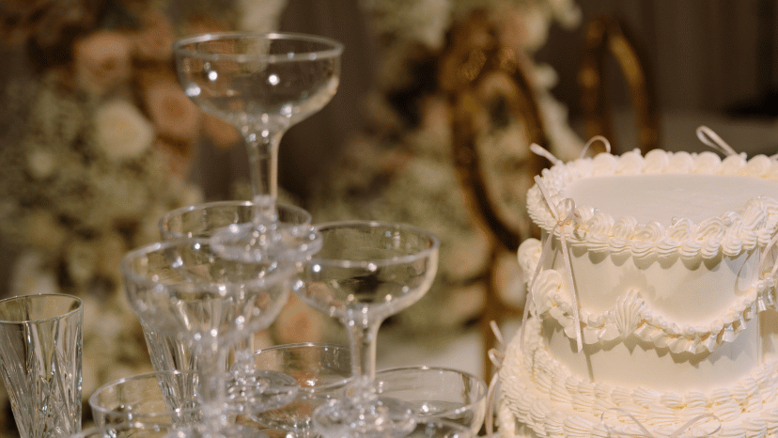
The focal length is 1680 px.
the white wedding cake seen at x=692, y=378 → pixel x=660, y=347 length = 2.9 centimetres
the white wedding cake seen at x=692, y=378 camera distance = 103.8 centimetres
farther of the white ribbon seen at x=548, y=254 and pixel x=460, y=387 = the white ribbon seen at x=548, y=254
